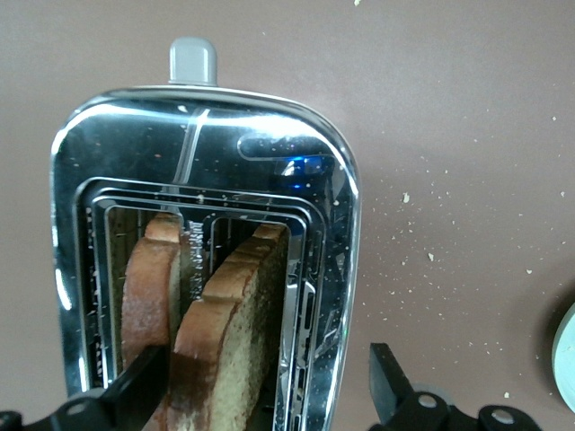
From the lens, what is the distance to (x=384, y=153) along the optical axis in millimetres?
323

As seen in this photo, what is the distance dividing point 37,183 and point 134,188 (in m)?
0.273

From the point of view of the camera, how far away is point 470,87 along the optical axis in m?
0.303

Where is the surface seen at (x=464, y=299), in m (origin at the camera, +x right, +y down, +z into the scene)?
(0.178, 0.082, 0.354)

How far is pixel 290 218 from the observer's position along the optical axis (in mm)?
156

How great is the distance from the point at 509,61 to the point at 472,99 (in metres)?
0.041

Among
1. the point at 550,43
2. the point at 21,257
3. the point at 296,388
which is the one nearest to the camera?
the point at 296,388

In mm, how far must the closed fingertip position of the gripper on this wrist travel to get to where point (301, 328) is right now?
19

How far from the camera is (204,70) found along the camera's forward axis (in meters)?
0.198

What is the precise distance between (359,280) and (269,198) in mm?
230

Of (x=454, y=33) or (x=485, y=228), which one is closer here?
(x=454, y=33)

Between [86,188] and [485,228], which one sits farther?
[485,228]

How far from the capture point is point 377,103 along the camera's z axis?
1.024ft

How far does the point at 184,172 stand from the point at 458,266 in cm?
29.6

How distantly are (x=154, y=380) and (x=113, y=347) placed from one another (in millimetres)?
60

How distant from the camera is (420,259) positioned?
1.136 ft

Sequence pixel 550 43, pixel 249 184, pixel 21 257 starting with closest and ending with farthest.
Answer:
pixel 249 184
pixel 550 43
pixel 21 257

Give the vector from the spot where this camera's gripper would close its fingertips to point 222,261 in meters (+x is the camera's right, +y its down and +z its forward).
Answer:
(-0.024, -0.041, 0.013)

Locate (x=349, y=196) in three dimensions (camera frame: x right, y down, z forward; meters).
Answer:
(0.026, -0.010, 0.153)

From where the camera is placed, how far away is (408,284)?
13.93 inches

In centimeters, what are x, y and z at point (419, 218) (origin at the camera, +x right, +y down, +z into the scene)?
(12.4, -0.1, 33.6)

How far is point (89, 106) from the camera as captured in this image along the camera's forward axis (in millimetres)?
152

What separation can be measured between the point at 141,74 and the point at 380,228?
26.8 cm

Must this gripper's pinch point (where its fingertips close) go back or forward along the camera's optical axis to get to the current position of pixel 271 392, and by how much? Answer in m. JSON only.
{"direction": "forward", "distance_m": 0.038}

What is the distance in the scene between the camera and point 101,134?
15.2cm

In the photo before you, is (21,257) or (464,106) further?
(21,257)

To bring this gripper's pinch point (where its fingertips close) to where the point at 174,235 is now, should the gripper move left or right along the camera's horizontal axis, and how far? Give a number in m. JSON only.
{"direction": "left", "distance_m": 0.045}
